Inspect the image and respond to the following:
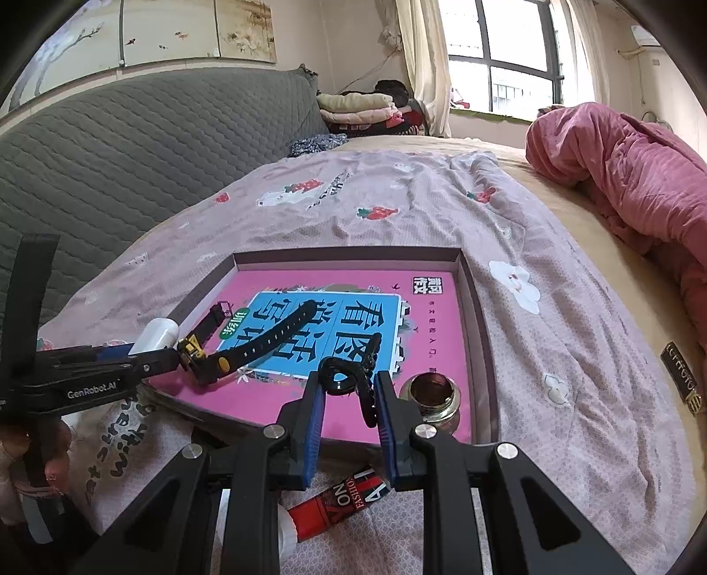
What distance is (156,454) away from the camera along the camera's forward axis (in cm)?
16.3

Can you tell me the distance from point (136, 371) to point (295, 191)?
23.19 inches

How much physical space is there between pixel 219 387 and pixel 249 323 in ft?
0.273

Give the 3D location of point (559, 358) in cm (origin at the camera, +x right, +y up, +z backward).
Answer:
(18.6, -4.4, -18.7)

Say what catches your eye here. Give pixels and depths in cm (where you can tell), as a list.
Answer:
- black keyring [337, 375]
- small metal jar [432, 394]: 14.5 cm
- red tube [340, 502]: 13.2 cm

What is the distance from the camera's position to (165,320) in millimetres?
196

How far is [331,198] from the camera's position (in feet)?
1.729

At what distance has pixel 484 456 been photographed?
6.4 centimetres

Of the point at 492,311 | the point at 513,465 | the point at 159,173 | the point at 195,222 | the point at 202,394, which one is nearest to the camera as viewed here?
the point at 513,465

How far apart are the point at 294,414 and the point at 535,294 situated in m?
0.304

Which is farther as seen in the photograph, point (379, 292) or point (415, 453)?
point (379, 292)

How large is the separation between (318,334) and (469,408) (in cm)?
14.5

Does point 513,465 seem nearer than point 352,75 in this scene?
Yes

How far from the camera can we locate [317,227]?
1.416 feet

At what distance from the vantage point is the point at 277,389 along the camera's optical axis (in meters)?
0.201

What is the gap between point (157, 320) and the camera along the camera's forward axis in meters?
0.195

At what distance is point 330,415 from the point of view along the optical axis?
0.589 ft

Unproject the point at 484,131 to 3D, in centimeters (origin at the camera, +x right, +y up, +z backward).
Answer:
(130.9, 175.7, -201.1)
